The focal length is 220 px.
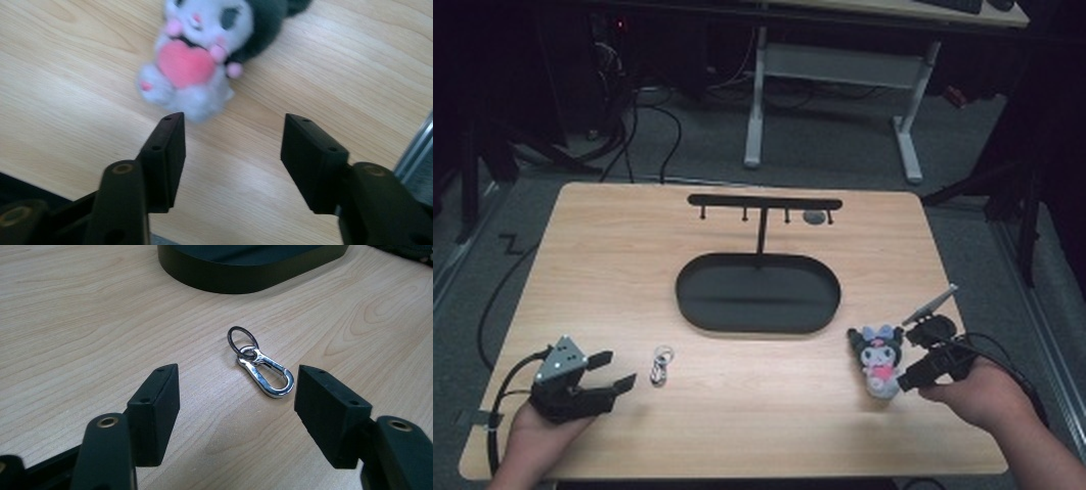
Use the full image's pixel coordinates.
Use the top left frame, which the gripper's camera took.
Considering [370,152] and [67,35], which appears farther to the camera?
[370,152]

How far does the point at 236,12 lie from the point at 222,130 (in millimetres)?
89

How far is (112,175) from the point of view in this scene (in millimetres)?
67

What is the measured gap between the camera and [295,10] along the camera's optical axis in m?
0.152

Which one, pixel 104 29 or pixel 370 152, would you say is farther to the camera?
pixel 370 152

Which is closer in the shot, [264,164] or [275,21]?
[275,21]

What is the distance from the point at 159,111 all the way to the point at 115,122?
0.118 feet

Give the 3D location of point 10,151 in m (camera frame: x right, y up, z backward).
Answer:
(-0.163, -0.023, -0.175)

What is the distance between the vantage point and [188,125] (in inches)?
6.86

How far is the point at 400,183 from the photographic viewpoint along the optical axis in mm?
64

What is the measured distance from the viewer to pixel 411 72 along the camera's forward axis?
0.169m

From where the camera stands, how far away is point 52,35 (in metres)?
0.160

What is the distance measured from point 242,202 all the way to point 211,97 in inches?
4.21

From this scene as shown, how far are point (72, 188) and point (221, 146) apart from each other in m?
0.128

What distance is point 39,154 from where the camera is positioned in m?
0.176

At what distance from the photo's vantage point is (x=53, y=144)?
17.5 centimetres

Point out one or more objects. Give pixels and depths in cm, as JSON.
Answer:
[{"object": "plush toy", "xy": [205, 56], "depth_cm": 11.9}]

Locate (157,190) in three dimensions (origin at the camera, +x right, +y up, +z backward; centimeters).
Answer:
(-2.0, -2.3, -7.6)
